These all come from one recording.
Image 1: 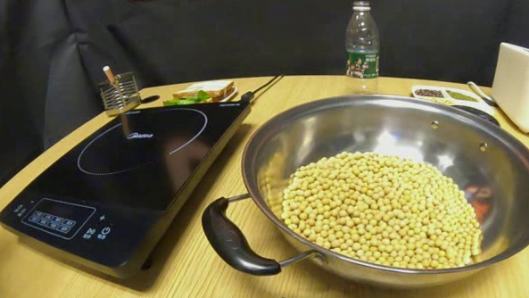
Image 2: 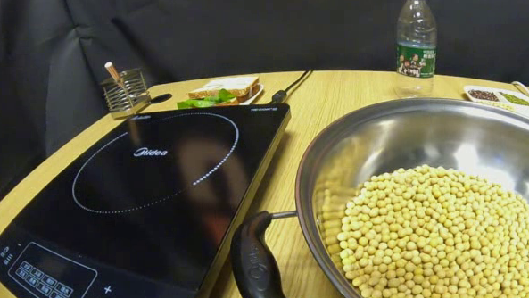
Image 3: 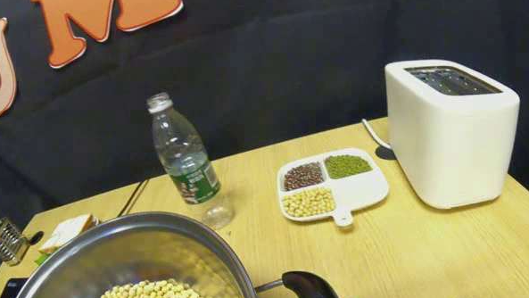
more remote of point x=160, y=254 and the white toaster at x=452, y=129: white toaster at x=452, y=129
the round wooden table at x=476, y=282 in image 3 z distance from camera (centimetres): 20
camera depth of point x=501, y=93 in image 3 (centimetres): 23
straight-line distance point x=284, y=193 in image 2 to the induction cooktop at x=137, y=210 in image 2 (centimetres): 14
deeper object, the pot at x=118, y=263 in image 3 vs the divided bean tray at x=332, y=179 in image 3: divided bean tray
